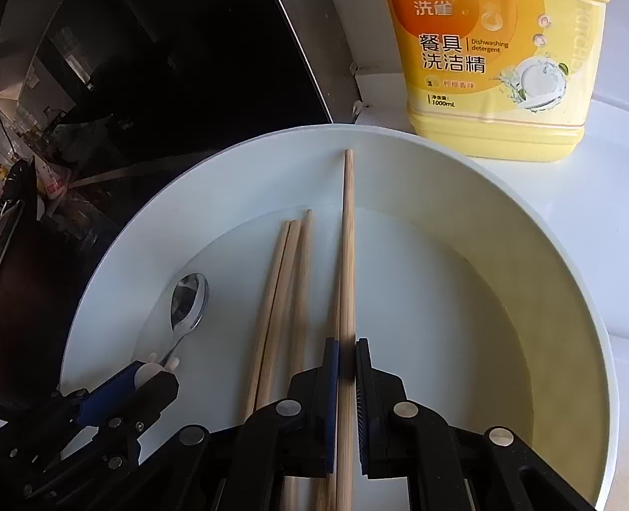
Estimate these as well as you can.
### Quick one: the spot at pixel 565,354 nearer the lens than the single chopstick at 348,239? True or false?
True.

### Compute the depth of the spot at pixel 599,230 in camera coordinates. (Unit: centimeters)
About 14.0cm.

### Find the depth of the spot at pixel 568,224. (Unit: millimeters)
About 152mm.

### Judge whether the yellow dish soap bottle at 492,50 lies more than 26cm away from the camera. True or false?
False.

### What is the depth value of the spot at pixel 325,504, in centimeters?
About 10.7cm.

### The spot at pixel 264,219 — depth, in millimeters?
About 208mm.

